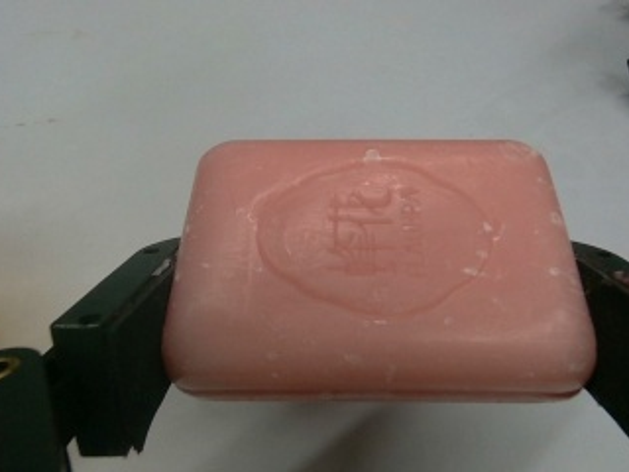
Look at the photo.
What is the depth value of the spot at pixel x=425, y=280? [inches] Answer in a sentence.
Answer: From where the picture was taken, the spot at pixel x=425, y=280 is about 2.9 inches away.
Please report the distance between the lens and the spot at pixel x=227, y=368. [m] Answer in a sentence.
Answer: The z-distance from the camera to the spot at pixel x=227, y=368 is 0.070 meters.
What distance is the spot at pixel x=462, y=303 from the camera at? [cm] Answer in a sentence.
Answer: The camera is separated from the spot at pixel x=462, y=303 by 7.1 centimeters.
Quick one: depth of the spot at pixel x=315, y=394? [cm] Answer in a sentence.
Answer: The spot at pixel x=315, y=394 sits 7.1 centimeters from the camera.
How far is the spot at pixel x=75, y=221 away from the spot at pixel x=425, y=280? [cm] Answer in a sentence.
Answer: The direct distance between the spot at pixel x=75, y=221 and the spot at pixel x=425, y=280 works out to 15.2 centimeters.
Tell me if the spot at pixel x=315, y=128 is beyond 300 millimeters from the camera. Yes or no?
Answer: No.
